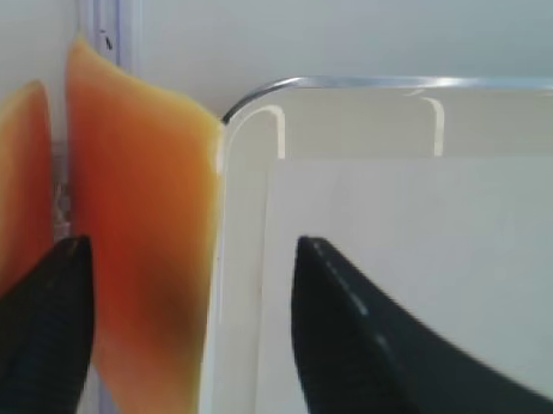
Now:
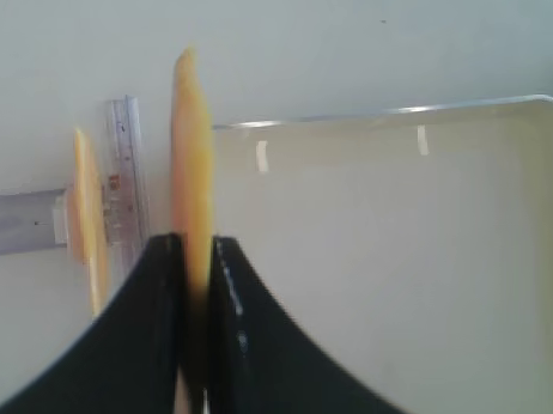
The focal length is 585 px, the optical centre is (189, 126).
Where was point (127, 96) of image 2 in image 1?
out of view
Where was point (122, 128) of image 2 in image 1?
[107, 42]
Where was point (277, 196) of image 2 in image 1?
[375, 202]
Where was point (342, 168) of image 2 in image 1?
[505, 165]
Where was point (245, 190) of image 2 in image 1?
[322, 186]
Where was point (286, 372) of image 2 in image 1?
on the gripper
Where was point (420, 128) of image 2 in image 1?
out of view
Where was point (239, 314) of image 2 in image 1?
on the gripper
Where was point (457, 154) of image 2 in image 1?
out of view
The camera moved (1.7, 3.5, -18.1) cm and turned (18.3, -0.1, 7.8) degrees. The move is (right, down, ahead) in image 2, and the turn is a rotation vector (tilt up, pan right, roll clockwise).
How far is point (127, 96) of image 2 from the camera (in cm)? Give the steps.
Same point in image 1: out of view, so can't triangulate
Depth ≈ 36.0 cm
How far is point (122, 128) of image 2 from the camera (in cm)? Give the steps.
Same point in image 1: (107, 42)
Lens distortion: small
Without the rotation = (107, 42) rotated by (-18.3, 0.1, -7.8) degrees = (109, 242)
Shift in y = 242 - 128 = 114 px
Pixels from centre = 242 - 126 = 116 px
Depth = (focal length * move down - pixels from centre * move ahead) / shift = (585 * 3.5 - 116 * (-18.1)) / 114 = (2047.5 - (-2099.6)) / 114 = 4147.1 / 114 = 36.4 cm
